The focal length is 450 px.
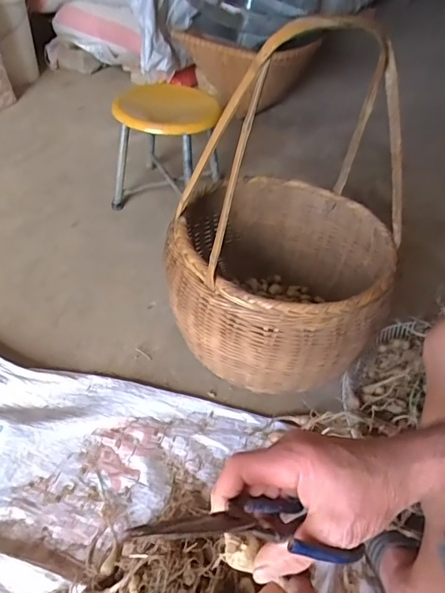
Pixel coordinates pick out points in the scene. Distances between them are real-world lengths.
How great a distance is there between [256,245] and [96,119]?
1.070 meters

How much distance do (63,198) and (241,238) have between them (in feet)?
2.070

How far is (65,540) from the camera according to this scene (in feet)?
2.231

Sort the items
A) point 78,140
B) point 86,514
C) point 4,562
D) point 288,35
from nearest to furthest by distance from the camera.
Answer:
1. point 288,35
2. point 4,562
3. point 86,514
4. point 78,140

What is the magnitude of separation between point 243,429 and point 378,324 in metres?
0.305

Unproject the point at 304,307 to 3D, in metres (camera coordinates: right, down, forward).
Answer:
(0.116, 0.015, 0.639)

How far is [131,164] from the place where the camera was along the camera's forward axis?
4.862ft

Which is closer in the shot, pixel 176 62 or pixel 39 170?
pixel 39 170

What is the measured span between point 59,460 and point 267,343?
0.412 m

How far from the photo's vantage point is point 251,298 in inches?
25.53

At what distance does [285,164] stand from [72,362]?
42.12 inches

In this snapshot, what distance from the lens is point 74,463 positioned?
0.759 m

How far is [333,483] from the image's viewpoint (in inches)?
11.59

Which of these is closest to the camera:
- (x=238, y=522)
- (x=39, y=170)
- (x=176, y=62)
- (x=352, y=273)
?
(x=238, y=522)

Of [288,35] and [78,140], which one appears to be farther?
[78,140]

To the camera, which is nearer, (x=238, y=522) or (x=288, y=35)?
(x=238, y=522)

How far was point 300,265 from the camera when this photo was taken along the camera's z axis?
3.369ft

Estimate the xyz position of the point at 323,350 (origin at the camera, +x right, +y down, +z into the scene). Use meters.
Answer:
(0.155, 0.082, 0.688)

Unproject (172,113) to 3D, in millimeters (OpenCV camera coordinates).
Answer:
(-131, -483, 1190)

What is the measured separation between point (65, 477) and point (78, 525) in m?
0.082

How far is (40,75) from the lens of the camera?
210.1 centimetres

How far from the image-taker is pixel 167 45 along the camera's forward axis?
1747mm

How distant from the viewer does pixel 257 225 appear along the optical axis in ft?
3.281
